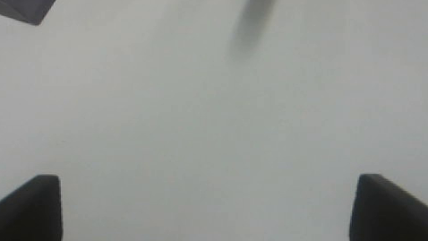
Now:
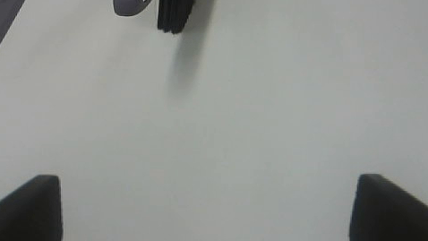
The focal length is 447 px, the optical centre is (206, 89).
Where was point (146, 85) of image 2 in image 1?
[208, 42]
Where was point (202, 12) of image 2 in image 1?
out of view
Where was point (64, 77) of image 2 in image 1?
[127, 22]
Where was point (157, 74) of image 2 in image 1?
[220, 32]
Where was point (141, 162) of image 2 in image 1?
[193, 121]
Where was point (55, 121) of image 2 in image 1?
[114, 66]
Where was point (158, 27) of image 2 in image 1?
out of view
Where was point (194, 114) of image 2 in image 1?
[253, 79]
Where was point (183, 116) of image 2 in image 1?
[241, 80]
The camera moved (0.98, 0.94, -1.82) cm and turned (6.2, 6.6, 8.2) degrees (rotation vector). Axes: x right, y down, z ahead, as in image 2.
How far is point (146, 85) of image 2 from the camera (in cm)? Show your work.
In image 1: (208, 42)
Lens distortion: small
With the camera's turn undone = (208, 42) rotated by (-6.2, -6.6, -8.2) degrees = (153, 94)
Disparity in y = 94 - 85 = 9 px, too small to triangulate
Estimated depth ≈ 50.5 cm
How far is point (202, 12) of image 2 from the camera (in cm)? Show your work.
In image 1: out of view, so can't triangulate
Estimated depth ≈ 60.0 cm
